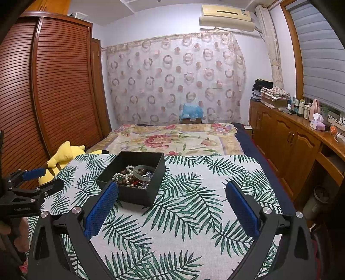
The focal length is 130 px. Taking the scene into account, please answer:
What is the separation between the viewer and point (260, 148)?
62.56 inches

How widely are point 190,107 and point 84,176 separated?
6.315 ft

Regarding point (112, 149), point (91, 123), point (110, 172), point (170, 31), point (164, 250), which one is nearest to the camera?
point (164, 250)

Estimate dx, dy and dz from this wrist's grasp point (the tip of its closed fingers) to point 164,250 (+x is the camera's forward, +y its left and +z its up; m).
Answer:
(0.038, 0.013, -0.135)

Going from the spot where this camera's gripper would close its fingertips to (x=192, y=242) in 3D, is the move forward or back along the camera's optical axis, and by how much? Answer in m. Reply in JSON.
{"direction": "forward", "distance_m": 0.047}

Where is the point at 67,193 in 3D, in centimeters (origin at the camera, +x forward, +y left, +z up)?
(28.1, 30.7, -14.1)

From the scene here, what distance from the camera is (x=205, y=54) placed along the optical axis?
5.368 ft

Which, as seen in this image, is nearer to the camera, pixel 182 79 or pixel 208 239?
pixel 208 239

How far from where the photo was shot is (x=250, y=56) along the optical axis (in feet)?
4.836

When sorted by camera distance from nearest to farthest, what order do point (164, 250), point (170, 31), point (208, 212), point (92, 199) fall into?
point (92, 199)
point (164, 250)
point (208, 212)
point (170, 31)

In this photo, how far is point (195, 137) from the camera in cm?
121.8

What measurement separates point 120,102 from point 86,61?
47.50 inches

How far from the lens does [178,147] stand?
107.7 centimetres

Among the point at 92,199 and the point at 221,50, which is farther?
the point at 221,50

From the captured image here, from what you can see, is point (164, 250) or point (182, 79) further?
point (182, 79)

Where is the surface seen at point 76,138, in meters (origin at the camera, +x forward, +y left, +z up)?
(0.993, 0.875, 0.063)

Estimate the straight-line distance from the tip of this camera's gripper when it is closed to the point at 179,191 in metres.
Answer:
0.172

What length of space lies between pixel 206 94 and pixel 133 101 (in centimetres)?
122.0

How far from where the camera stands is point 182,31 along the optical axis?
4.920 ft

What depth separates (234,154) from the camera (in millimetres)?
896

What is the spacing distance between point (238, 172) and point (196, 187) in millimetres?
125

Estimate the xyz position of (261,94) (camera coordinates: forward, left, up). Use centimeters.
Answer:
(138.8, -121.4, 68.9)

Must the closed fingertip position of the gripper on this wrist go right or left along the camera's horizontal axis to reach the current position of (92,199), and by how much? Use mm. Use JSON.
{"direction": "left", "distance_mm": 58}

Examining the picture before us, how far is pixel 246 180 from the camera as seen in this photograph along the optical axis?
0.285 m

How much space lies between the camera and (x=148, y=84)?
1.973m

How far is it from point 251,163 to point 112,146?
3.541 ft

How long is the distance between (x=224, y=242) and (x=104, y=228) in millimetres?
224
